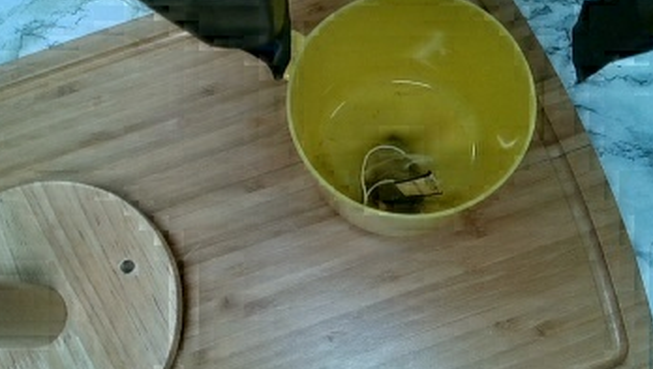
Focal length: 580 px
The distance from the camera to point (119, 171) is 33.5 cm.
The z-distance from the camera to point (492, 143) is 29.5 cm.
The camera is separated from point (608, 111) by 34.7 cm.
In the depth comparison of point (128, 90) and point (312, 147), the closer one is point (312, 147).
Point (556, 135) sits 32.7 cm from the camera.
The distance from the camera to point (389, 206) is 30.7 cm.
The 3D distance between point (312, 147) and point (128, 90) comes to 12.7 cm.
